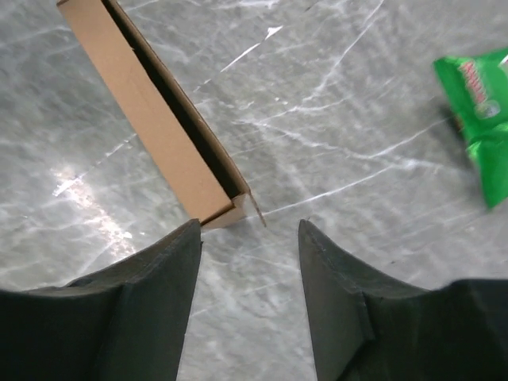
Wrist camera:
How far forward, along the gripper's axis, is the green snack bag near (475, 81) from the tips of the jaws? Report lengths in millimeters. Just the number.
194
How far off are the gripper fingertips from the box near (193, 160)? Report lengths in millimeters. Just the number.
85
State the lateral offset of the green snack bag near (475, 81) with respect to the gripper tips. Report lengths in millimeters. Just the number. Use signs: + is left.
-214
